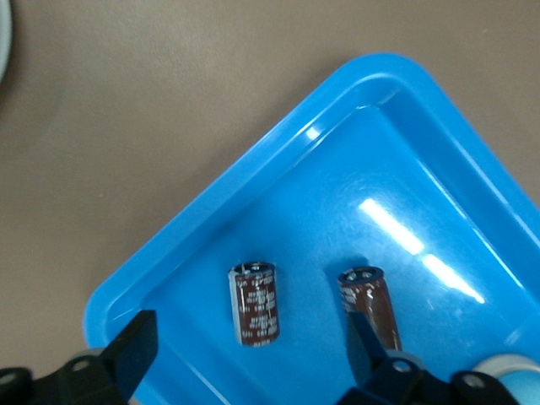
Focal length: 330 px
> where is the dark brown capacitor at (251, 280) relative to the camera? answer as x, y, z in centimeters, using x right, y down, z forward.
(-1.3, 4.5, 19.7)
